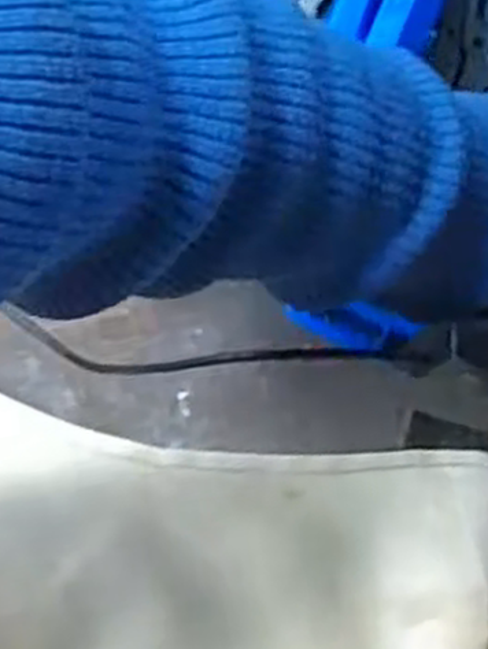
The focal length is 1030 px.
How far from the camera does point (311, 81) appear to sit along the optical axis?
27.4 cm

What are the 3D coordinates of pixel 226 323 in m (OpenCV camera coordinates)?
(-0.018, -0.004, 1.247)

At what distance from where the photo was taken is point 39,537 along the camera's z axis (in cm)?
38.7

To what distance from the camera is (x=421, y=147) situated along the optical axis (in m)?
0.298

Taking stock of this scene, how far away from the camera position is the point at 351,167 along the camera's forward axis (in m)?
0.283

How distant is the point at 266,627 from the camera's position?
369 millimetres

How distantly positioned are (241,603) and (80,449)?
0.315ft

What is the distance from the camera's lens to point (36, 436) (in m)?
0.427

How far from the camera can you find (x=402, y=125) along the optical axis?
11.59 inches

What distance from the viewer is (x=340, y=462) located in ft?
1.410

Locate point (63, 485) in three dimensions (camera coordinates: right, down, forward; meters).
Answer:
(-0.066, 0.059, 0.410)

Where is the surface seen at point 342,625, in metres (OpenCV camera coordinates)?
(0.036, 0.104, 0.375)

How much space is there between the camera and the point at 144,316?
4.134ft

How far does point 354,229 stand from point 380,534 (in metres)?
0.150

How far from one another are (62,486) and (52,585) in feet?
0.147

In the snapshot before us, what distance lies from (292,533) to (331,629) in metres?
0.043

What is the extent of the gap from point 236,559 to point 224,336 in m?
0.859
